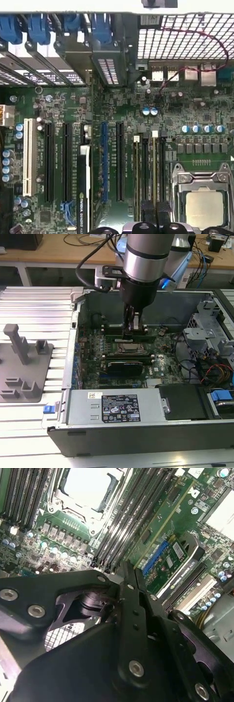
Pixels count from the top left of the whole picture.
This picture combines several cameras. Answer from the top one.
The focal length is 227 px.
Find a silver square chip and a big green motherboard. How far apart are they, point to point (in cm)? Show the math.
Silver square chip: at (204, 206), depth: about 25.7 cm
Big green motherboard: at (187, 110), depth: about 27.1 cm
Offset in the image plane: about 11.2 cm
Depth offset = 27.1 - 25.7 = 1.4 cm
Distance = sqrt(offset in the image plane^2 + depth offset^2) = sqrt(11.2^2 + 1.4^2) = 11.3 cm
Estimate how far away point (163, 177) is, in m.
0.263
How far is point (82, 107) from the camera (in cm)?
26.7
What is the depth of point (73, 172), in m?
0.260
